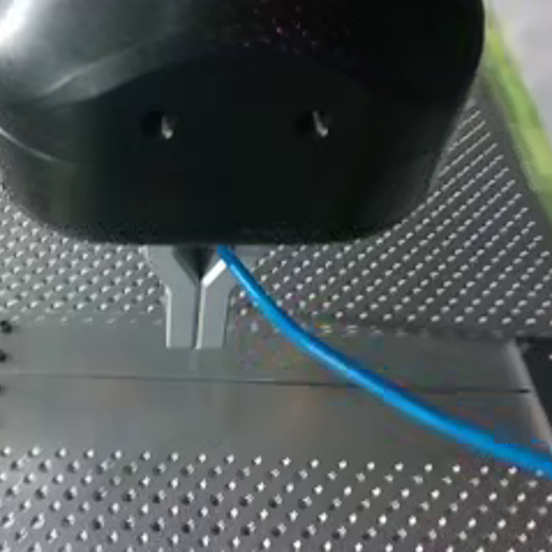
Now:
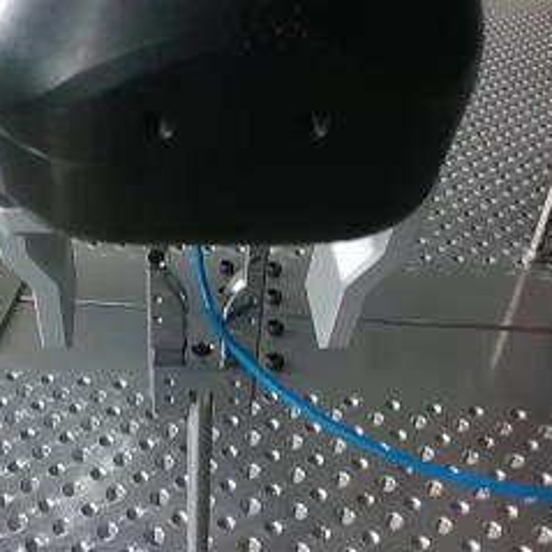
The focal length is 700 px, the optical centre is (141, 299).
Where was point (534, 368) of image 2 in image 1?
[169, 413]
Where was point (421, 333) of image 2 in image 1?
[100, 385]
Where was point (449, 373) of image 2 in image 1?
[109, 421]
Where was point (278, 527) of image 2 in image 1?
out of view
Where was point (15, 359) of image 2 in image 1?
out of view
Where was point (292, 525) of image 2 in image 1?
out of view
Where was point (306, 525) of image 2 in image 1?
out of view
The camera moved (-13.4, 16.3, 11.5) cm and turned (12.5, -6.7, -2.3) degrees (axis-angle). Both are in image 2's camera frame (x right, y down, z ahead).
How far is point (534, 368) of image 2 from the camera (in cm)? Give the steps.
Same point in image 1: (169, 413)
Lens distortion: small
With the camera's turn undone = (169, 413) rotated by (-12.5, 6.7, 2.3) degrees = (248, 584)
Disparity in x = 248 - 534 = -286 px
Pixels from centre = 248 - 141 = 107 px
Depth = (focal length * move right - pixels from centre * move ahead) / disparity = (700 * (-13.4) - 107 * 11.5) / (-286) = (-9380 - 1230.5) / (-286) = -10610.5 / (-286) = 37.1 cm
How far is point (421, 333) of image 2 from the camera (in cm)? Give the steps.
Same point in image 1: (100, 385)
Lens distortion: small
With the camera's turn undone = (100, 385) rotated by (-12.5, 6.7, 2.3) degrees = (175, 547)
Disparity in x = 175 - 421 = -246 px
Pixels from centre = 175 - 141 = 34 px
Depth = (focal length * move right - pixels from centre * move ahead) / disparity = (700 * (-13.4) - 34 * 11.5) / (-246) = (-9380 - 391) / (-246) = -9771 / (-246) = 39.7 cm
